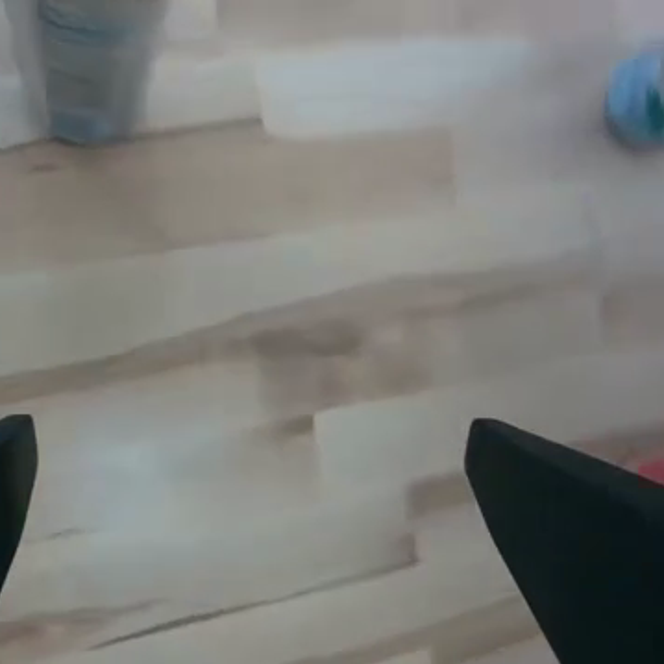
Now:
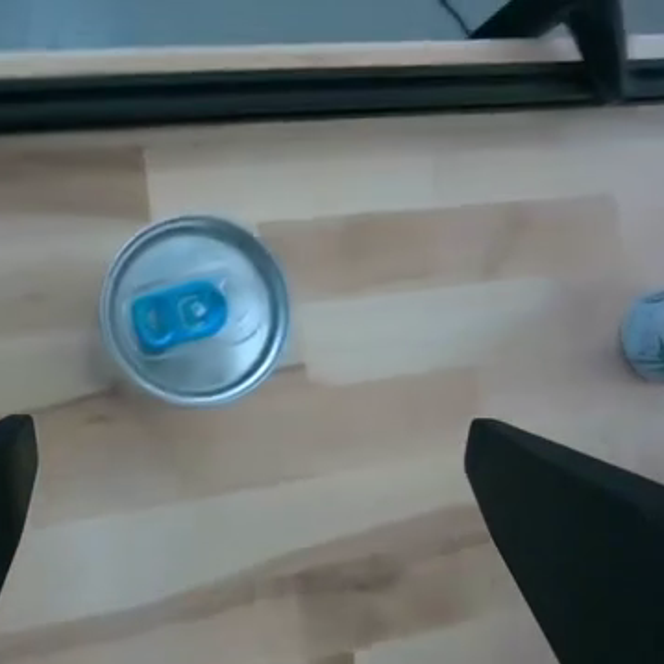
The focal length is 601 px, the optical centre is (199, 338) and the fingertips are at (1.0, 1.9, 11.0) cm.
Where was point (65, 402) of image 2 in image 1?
[4, 148]
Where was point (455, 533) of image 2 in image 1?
[425, 303]
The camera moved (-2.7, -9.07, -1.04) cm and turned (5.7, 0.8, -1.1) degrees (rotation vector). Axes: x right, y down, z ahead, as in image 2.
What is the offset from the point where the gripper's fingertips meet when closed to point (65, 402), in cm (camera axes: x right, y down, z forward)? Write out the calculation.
Same point in image 1: (4, 148)
Lens distortion: small
Corrected for the turn = (4, 148) rotated by (-5.7, -0.8, 1.1) degrees = (3, 208)
Parallax in y = 208 − 402 = -194 px
Pixels from centre = 208 − 338 = -130 px
Depth = (focal length × move down − pixels from centre × move ahead) ÷ parallax = (601 × (-9.07) − (-130) × (-1.04)) ÷ (-194) = (-5451.07 − 135.2) ÷ (-194) = -5586.27 ÷ (-194) = 28.8 cm
Right of the camera = (x − centre x) × depth ÷ focal length = (65 − 199) × 28.8 ÷ 601 = -6.4 cm
Down from the camera = (y − centre y) × depth ÷ focal length = (402 − 338) × 28.8 ÷ 601 = 3.1 cm
Offset = (right, down, depth) − fingertips = (-6.4, 3.1, 28.8) − (1.0, 1.9, 11.0) = (-7.4, 1.2, 17.8) cm
If I closed now, would that point be between the fingertips? no
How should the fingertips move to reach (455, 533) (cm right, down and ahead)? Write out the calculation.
Same point in image 1: (425, 303)
Lens distortion: small
Corrected for the turn = (425, 303) rotated by (-5.7, -0.8, 1.1) degrees = (415, 367)
Parallax in y = 367 − 533 = -166 px
Pixels from centre = 367 − 338 = 29 px
Depth = (focal length × move down − pixels from centre × move ahead) ÷ parallax = (601 × (-9.07) − 29 × (-1.04)) ÷ (-166) = (-5451.07 − (-30.16)) ÷ (-166) = -5420.91 ÷ (-166) = 32.7 cm
Right of the camera ≈ 14.1 cm
Down from the camera ≈ 10.7 cm
Offset = (right, down, depth) − fingertips = (14.1, 10.7, 32.7) − (1.0, 1.9, 11.0) = (13.1, 8.8, 21.7) cm
If I closed now, would that point be between the fingertips? no
